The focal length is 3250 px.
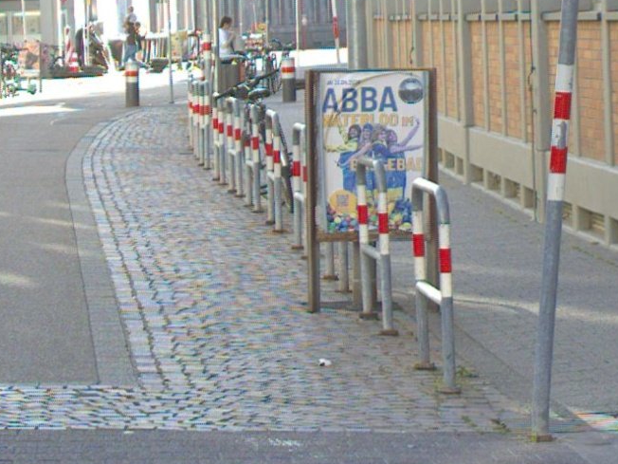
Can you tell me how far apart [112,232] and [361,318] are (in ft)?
21.7

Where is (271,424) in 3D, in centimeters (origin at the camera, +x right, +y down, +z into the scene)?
(-14, 74, 1253)

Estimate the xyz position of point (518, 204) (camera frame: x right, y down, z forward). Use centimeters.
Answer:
(160, -21, 2498)

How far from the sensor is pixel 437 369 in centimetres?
1432

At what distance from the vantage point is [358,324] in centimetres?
1645

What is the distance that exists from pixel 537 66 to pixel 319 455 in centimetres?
1333

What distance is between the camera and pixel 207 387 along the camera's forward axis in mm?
13892

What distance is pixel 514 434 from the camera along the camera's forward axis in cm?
1231

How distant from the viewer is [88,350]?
593 inches

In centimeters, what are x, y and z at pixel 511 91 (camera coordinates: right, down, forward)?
(164, -113, 2630)

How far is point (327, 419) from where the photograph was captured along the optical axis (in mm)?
12844

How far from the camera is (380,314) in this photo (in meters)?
16.9

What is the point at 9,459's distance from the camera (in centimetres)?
1137

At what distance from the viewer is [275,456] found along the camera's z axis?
1156 centimetres
